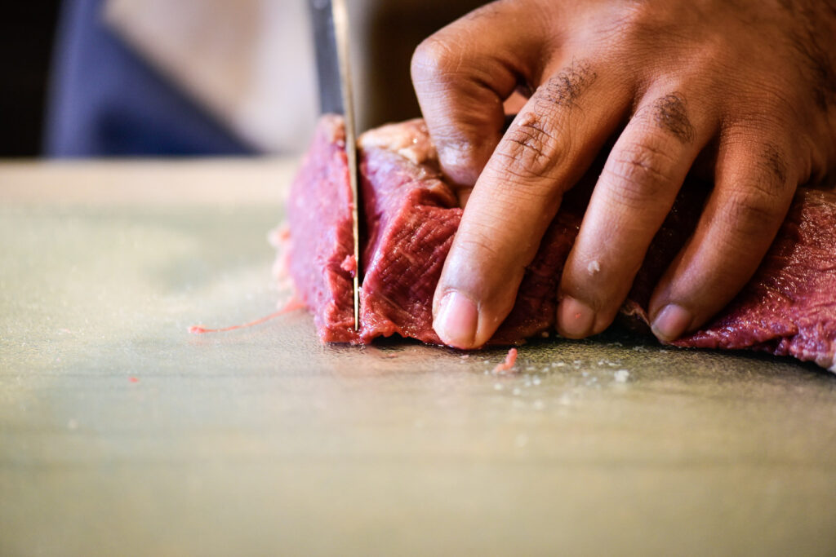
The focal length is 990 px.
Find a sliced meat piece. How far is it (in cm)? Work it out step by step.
Position in the image: (323, 234)
Opposite edges: (320, 120), (326, 341)
Size in pixels = sqrt((326 - 320)^2 + (341 - 120)^2) = 221 px
Physical size: about 7.0 cm
Depth = focal length * physical size / size in pixels = 990 * 7.0 / 221 = 31.4 cm
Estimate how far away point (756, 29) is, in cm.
29.5
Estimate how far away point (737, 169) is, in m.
0.274
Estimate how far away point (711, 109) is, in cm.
27.7
